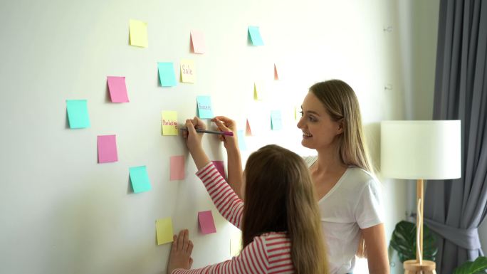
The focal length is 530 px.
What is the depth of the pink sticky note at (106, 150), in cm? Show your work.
Edges: (107, 135), (107, 163)
Actual size ≈ 8.9 cm
Size in the image = 163 − 135 = 28 px
Distance from the camera = focal length × actual size ÷ size in the image = 530 × 8.9 ÷ 28 = 168.5 cm
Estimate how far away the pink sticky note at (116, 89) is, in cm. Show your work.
Edges: (115, 76), (120, 103)
Actual size ≈ 8.7 cm
Size in the image = √((120 − 115)² + (103 − 76)²) = 27 px
Distance from the camera = focal length × actual size ÷ size in the image = 530 × 8.7 ÷ 27 = 170.8 cm
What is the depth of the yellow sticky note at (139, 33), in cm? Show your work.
Edges: (138, 20), (138, 47)
Actual size ≈ 8.9 cm
Size in the image = 47 − 20 = 27 px
Distance from the camera = focal length × actual size ÷ size in the image = 530 × 8.9 ÷ 27 = 174.7 cm
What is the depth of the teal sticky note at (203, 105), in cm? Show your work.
Edges: (204, 95), (204, 119)
Actual size ≈ 8.8 cm
Size in the image = 119 − 95 = 24 px
Distance from the camera = focal length × actual size ÷ size in the image = 530 × 8.8 ÷ 24 = 194.3 cm
